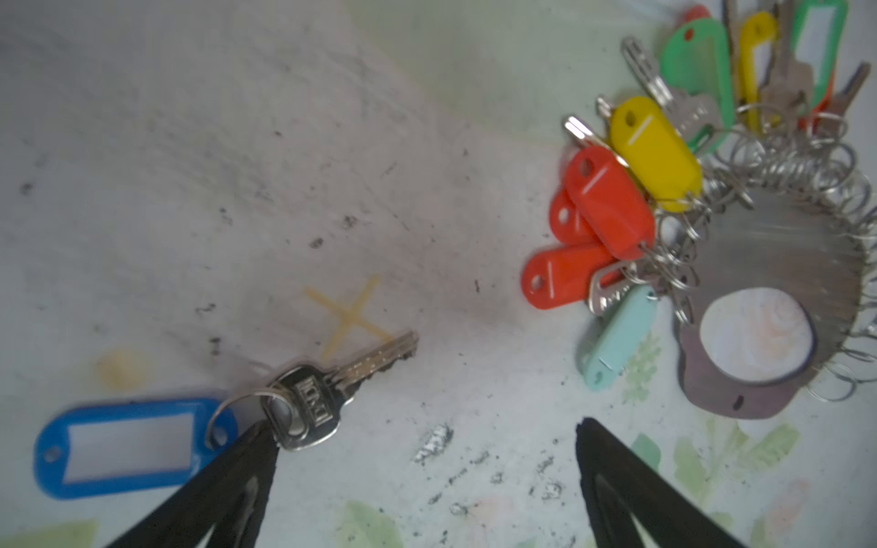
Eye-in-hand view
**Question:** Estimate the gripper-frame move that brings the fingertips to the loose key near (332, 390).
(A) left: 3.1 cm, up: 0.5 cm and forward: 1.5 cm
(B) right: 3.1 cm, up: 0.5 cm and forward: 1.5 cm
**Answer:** A

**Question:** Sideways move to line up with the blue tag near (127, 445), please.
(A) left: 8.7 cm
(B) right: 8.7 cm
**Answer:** A

